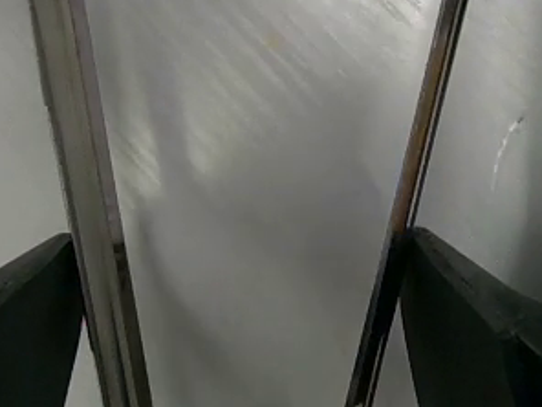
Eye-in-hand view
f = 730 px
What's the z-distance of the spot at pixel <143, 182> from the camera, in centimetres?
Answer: around 16cm
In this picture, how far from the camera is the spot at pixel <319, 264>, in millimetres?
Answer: around 160mm
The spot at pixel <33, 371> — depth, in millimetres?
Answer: around 116mm
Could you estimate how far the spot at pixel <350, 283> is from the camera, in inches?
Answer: around 6in
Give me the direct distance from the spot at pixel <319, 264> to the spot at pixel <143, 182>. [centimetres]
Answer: around 4cm
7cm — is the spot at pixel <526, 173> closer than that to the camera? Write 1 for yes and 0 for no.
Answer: 0
